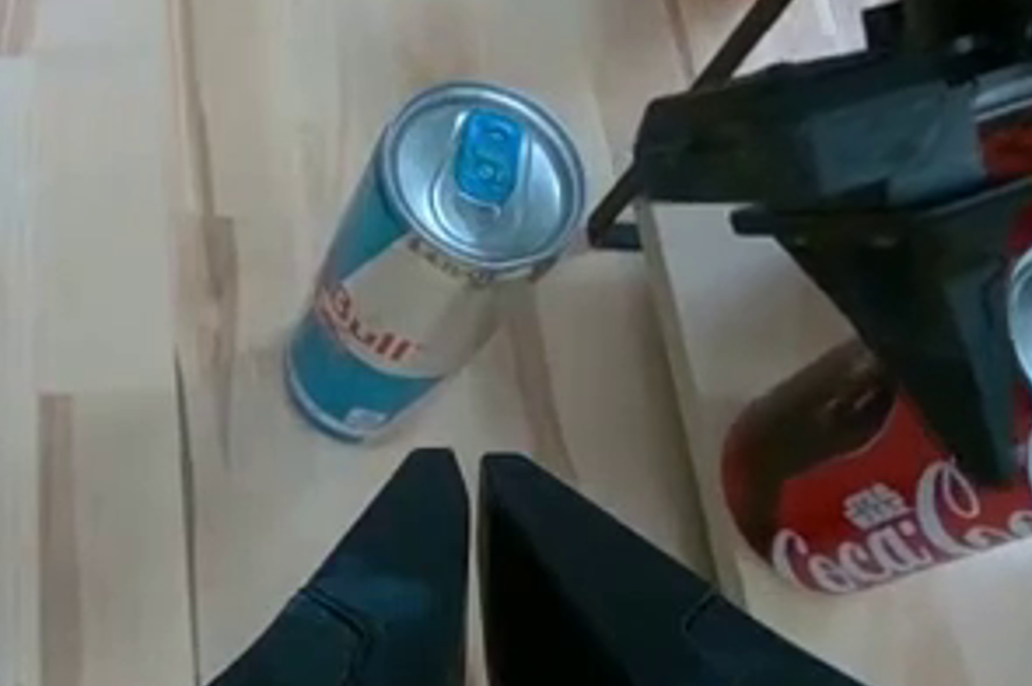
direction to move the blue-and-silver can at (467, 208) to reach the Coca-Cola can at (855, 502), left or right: right
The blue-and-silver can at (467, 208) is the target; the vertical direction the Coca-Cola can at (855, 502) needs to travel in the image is up.
